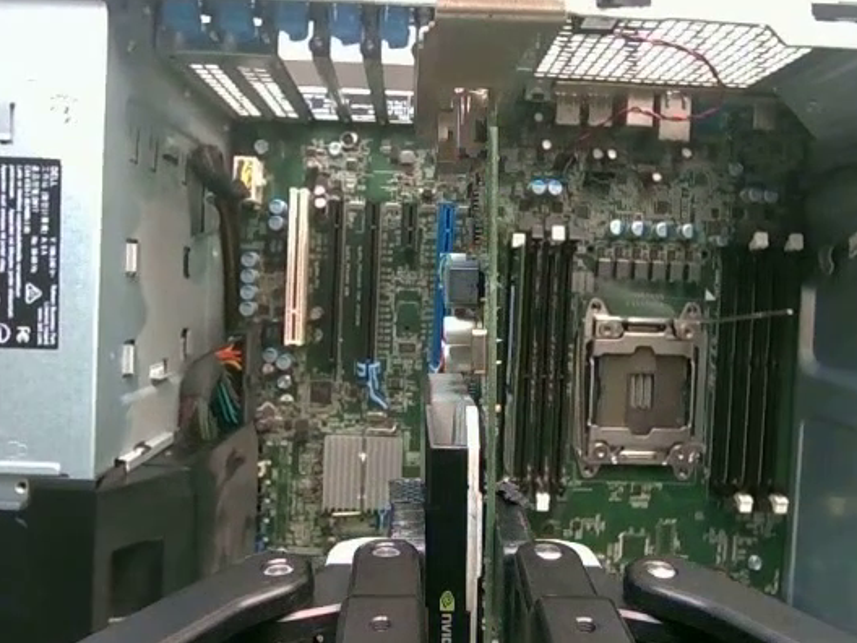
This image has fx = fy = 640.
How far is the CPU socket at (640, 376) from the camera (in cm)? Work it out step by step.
Real size ≈ 8.3 cm
Edge pixels: (637, 465), (642, 319)
Size in the image = √((642 - 637)² + (465 - 319)²) = 146 px
Distance from the camera = focal length · real size / size in the image = 640 · 8.3 / 146 = 36.4 cm
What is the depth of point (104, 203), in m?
0.218
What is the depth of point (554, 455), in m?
0.361
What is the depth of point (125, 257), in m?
0.236
